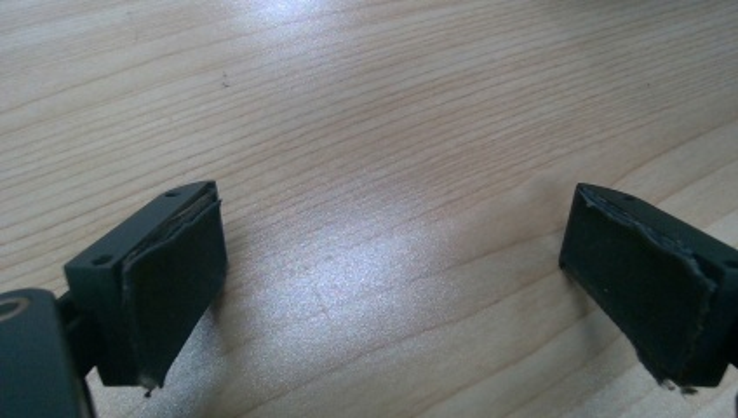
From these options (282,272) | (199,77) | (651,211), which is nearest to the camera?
(651,211)

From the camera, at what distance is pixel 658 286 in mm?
66

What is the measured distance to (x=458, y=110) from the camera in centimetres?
11.9

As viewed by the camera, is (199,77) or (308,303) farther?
(199,77)

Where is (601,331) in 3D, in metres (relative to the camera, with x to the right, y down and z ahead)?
(0.058, 0.031, 0.094)

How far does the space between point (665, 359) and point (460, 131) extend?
0.075 meters

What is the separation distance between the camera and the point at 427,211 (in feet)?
0.345

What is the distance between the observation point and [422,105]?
0.393 ft

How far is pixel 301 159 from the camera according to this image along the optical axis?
11.1 centimetres

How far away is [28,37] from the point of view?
0.412 feet

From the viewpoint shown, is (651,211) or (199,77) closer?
(651,211)

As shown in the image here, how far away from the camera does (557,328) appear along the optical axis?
0.307 ft

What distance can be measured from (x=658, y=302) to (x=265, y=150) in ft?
0.326

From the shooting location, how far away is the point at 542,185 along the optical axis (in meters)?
0.110

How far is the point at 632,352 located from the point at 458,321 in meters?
0.043

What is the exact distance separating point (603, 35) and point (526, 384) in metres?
0.122

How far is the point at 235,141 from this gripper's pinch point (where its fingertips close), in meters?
0.054

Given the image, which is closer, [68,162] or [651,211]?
[651,211]

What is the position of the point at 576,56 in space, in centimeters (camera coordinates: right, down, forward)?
(7.2, -5.3, 13.0)

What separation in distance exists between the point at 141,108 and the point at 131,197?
3.1 centimetres

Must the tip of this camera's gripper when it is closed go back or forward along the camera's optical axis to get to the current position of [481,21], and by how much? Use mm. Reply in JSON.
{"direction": "forward", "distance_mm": 24}

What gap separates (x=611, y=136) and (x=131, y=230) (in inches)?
5.14

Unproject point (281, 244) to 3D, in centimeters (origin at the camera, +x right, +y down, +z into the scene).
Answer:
(-2.3, 0.9, 10.0)

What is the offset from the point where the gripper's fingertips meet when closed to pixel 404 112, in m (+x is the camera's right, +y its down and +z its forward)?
(0.001, -0.032, 0.007)

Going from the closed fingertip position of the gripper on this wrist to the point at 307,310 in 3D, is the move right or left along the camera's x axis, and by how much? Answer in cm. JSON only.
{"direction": "left", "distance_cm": 2.5}

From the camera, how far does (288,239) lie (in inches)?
3.97

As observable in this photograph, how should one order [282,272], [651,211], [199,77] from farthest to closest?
[199,77] > [282,272] > [651,211]
